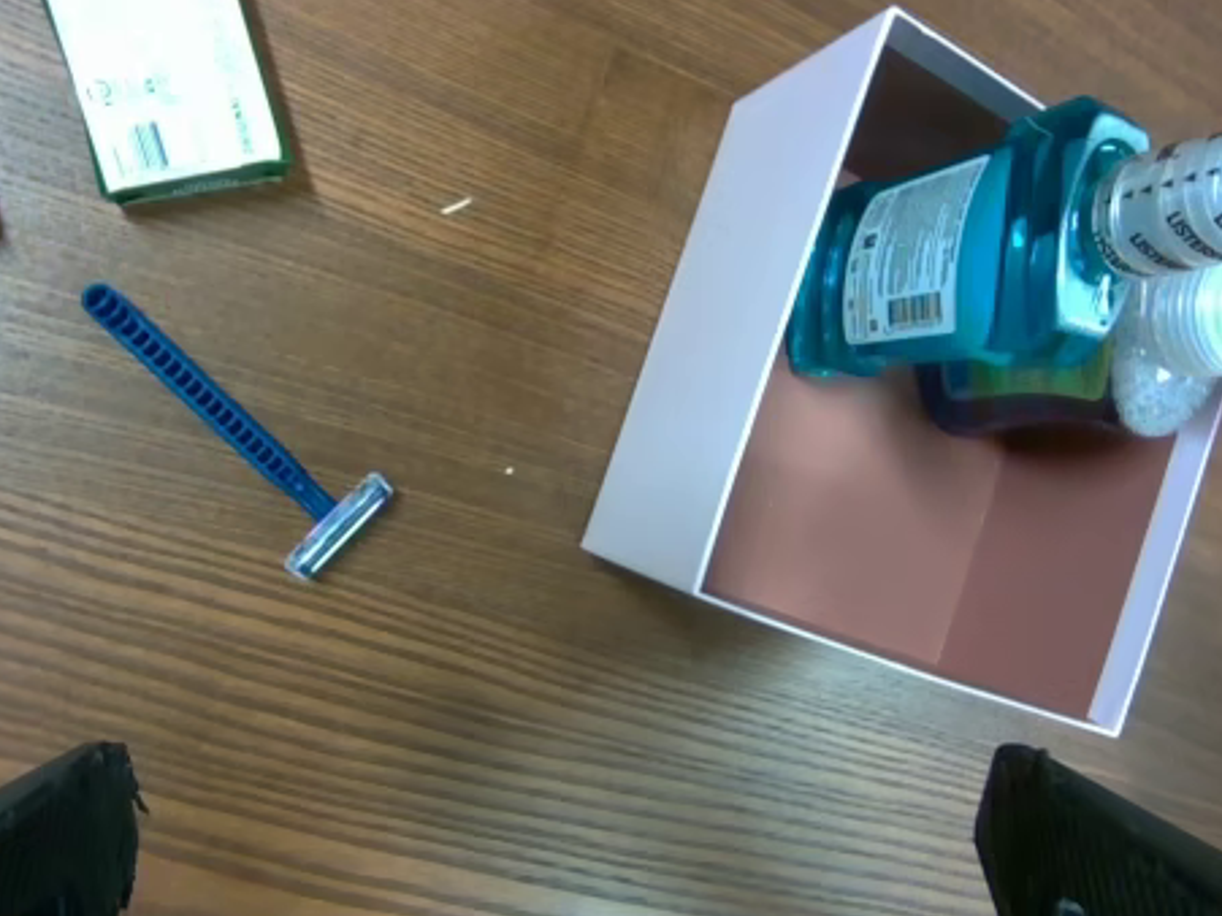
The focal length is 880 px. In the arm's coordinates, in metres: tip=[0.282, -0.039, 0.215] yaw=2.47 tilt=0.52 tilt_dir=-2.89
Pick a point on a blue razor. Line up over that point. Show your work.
Blue razor: at (340, 516)
Spot straight below the gripper: (350, 542)
Gap right in the image ≈ -0.004 m
Gap up in the image ≈ 0.010 m
Image right, in the arm's axes = (cos(yaw), sin(yaw)) = (cos(2.47), sin(2.47)) = (-0.783, 0.622)
Image up, in the arm's axes = (-sin(yaw), cos(yaw)) = (-0.622, -0.783)
Move = gap right × image right + gap up × image up = -0.004 × (-0.783, 0.622) + 0.010 × (-0.622, -0.783) = (-0.003, -0.010) m
Target = tip + move = (0.282, -0.039) + (-0.003, -0.010) = (0.279, -0.049) m
Distance to move = √((-0.003)² + (-0.010)²) = 0.010 m
Lined up to begin with (within 0.02 m)? 0.010 < 0.02, so yes
